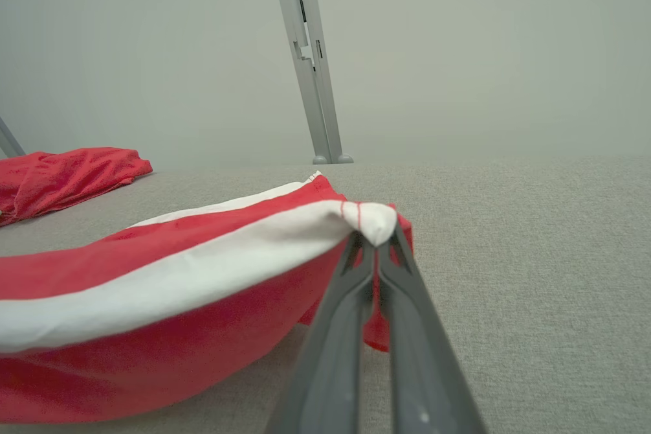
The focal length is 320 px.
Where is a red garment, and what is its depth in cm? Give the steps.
Position in the image: (46, 175)
Edge pixels: (49, 152), (56, 210)
Apparent size = sqrt((56 - 49)^2 + (210 - 152)^2) = 58 px
Actual size ≈ 8.7 cm
Depth = focal length * actual size / apparent size = 320 * 8.7 / 58 = 48.0 cm
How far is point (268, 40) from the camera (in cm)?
68.1
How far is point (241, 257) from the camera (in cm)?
10.3
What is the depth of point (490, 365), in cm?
20.5
